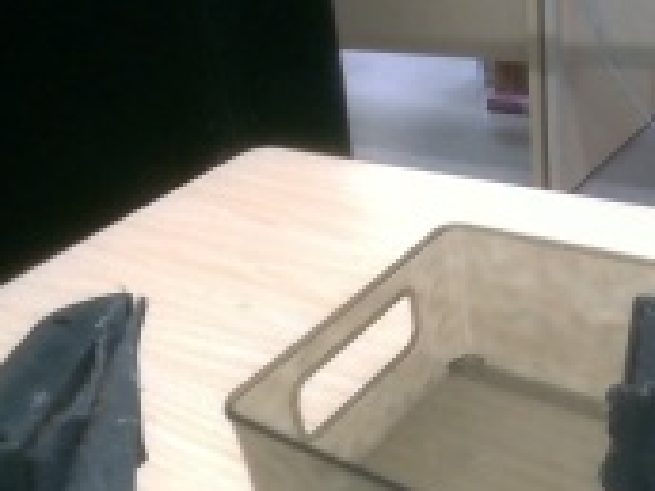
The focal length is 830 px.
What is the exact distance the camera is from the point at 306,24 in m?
1.458

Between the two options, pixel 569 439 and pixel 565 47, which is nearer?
pixel 569 439

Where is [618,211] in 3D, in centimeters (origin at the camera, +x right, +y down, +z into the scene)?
(18.3, -2.1, 52.9)

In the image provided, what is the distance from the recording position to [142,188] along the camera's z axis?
1.599m

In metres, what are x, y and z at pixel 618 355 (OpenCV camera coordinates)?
(0.126, 0.048, 0.359)

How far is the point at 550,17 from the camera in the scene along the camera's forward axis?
1647 mm

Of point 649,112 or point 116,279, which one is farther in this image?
point 649,112

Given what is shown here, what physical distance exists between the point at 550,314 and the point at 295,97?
1.229 metres

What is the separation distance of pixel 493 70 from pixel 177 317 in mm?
2139

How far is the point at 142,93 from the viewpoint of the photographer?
5.097 feet

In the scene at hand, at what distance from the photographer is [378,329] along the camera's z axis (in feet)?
1.476

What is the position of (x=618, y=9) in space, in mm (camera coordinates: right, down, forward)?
(536, -433, 1564)

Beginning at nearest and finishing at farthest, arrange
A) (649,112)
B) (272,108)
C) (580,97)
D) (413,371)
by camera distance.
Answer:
(413,371)
(272,108)
(580,97)
(649,112)

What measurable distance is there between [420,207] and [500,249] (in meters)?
0.200

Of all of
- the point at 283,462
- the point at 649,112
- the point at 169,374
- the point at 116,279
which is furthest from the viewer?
the point at 649,112

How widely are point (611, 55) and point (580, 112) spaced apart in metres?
0.181

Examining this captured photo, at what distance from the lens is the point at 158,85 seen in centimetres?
157.3

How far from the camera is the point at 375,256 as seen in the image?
52.5 centimetres

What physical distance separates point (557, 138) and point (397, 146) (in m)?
0.621

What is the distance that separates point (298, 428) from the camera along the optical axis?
323mm

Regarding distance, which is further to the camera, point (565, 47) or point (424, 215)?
point (565, 47)

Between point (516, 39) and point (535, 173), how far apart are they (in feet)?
0.950

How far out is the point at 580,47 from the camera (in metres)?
1.651
